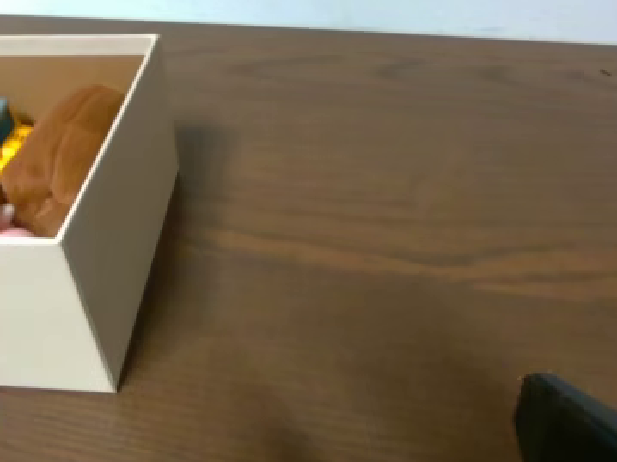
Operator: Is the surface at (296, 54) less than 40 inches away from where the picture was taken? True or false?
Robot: True
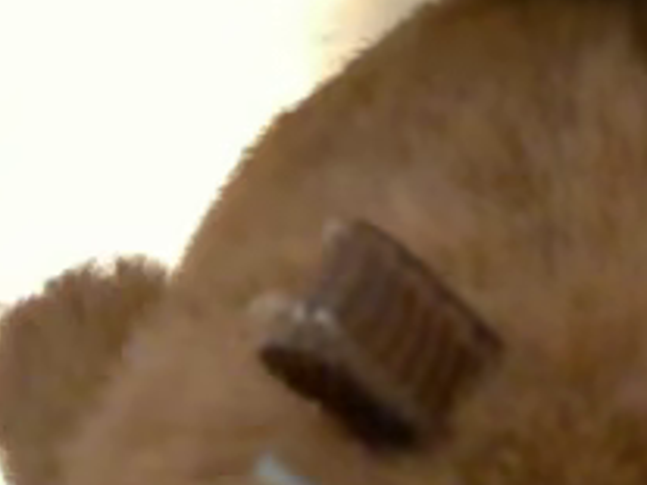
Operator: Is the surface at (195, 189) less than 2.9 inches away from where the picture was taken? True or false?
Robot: False
